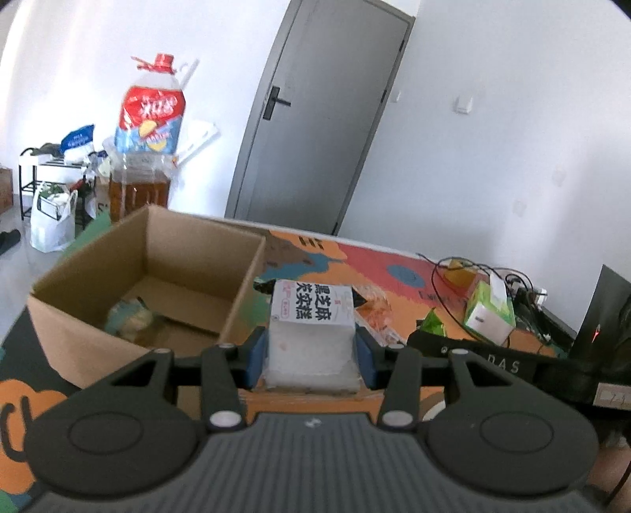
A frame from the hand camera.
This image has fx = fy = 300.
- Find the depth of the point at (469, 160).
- 113.9 centimeters.
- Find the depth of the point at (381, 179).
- 183.4 centimeters.
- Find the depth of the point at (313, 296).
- 14.7 centimeters.
